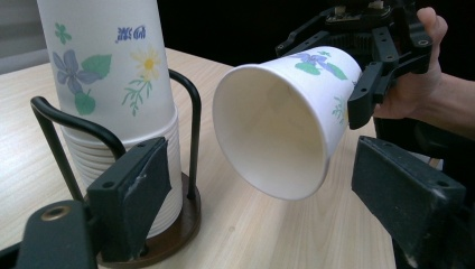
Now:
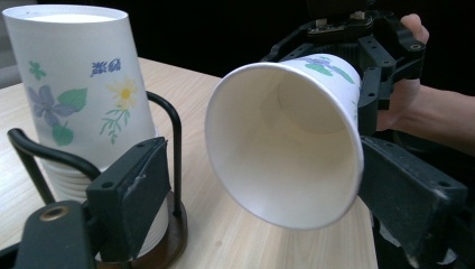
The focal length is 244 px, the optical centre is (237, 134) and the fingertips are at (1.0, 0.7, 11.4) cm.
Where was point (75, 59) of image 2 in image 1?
[101, 23]
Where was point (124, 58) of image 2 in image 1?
[149, 27]
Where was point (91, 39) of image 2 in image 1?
[117, 3]
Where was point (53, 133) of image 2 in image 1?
[75, 101]
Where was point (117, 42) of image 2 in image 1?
[143, 8]
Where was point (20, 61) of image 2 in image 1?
[46, 22]
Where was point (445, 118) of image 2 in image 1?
[468, 110]
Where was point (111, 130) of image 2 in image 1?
[133, 101]
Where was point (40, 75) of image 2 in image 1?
[66, 39]
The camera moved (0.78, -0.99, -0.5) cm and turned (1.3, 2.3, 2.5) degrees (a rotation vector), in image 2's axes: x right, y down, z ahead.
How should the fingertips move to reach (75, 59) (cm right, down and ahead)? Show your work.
In image 1: (101, 23)
Lens distortion: small
Without the rotation = (101, 23) rotated by (-1.3, -2.3, -2.5) degrees = (85, 33)
Parallax in y = 33 - 59 = -26 px
Pixels from centre = 33 - 134 = -101 px
Depth = (focal length * move down - pixels from centre * move ahead) / parallax = (244 * (-0.99) - (-101) * (-0.5)) / (-26) = (-241.56 - 50.5) / (-26) = -292.06 / (-26) = 11.2 cm
Right of the camera = (x - centre x) * depth / focal length = (75 - 237) * 11.2 / 244 = -7.4 cm
Down from the camera = (y - centre y) * depth / focal length = (59 - 134) * 11.2 / 244 = -3.4 cm
Offset = (right, down, depth) - fingertips = (-7.4, -3.4, 11.2) - (1.0, 0.7, 11.4) = (-8.4, -4.1, -0.2) cm
If I closed now, would that point be between the fingertips? no
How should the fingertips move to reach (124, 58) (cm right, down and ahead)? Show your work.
In image 1: (149, 27)
Lens distortion: small
Without the rotation = (149, 27) rotated by (-1.3, -2.3, -2.5) degrees = (134, 36)
Parallax in y = 36 - 58 = -22 px
Pixels from centre = 36 - 134 = -98 px
Depth = (focal length * move down - pixels from centre * move ahead) / parallax = (244 * (-0.99) - (-98) * (-0.5)) / (-22) = (-241.56 - 49) / (-22) = -290.56 / (-22) = 13.2 cm
Right of the camera = (x - centre x) * depth / focal length = (124 - 237) * 13.2 / 244 = -6.1 cm
Down from the camera = (y - centre y) * depth / focal length = (58 - 134) * 13.2 / 244 = -4.1 cm
Offset = (right, down, depth) - fingertips = (-6.1, -4.1, 13.2) - (1.0, 0.7, 11.4) = (-7.1, -4.8, 1.8) cm
If I closed now, would that point be between the fingertips? no
